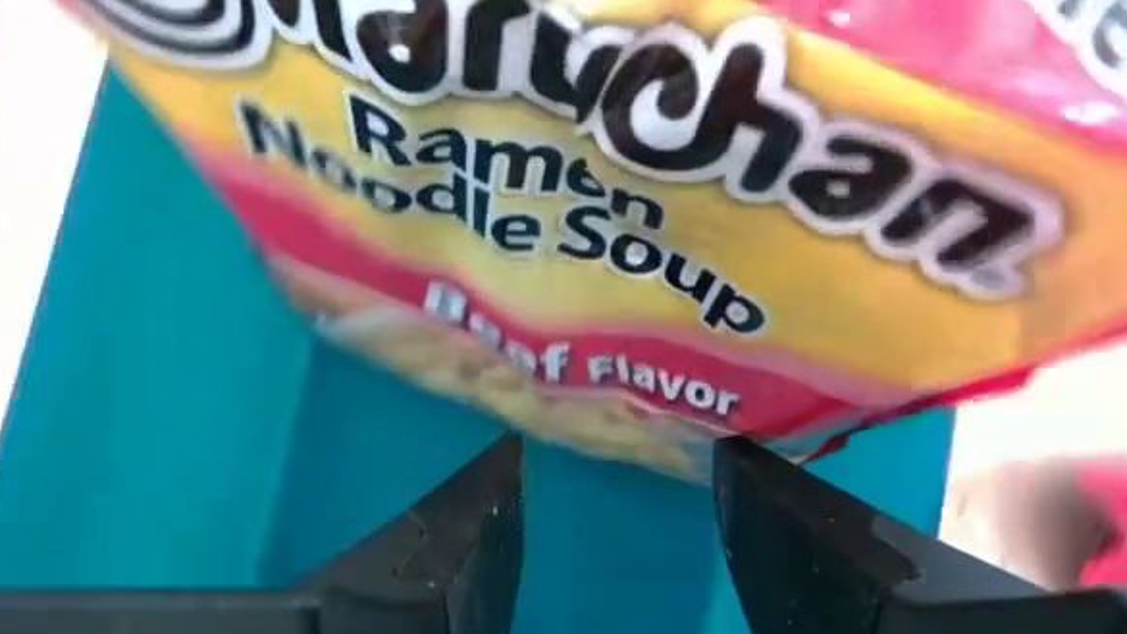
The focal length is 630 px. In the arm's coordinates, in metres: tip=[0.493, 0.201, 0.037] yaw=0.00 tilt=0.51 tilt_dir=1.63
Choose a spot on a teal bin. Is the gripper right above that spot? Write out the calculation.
Teal bin: pixel (218, 505)
Where the gripper would land: (617, 450)
Gap right in the image ≈ -0.089 m
Gap up in the image ≈ -0.012 m
Image right, in the arm's axes = (cos(yaw), sin(yaw)) = (cos(0.00), sin(0.00)) = (1.000, 0.000)
Image up, in the arm's axes = (-sin(yaw), cos(yaw)) = (0.000, 1.000)
Move = gap right * image right + gap up * image up = -0.089 * (1.000, 0.000) + (-0.012) * (0.000, 1.000) = (-0.089, -0.012) m
Goal = tip + move = (0.493, 0.201) + (-0.089, -0.012) = (0.404, 0.189) m
Length of the move = sqrt((-0.089)^2 + (-0.012)^2) = 0.090 m
Lined up (within 0.02 m)? 0.090 >= 0.02, so no
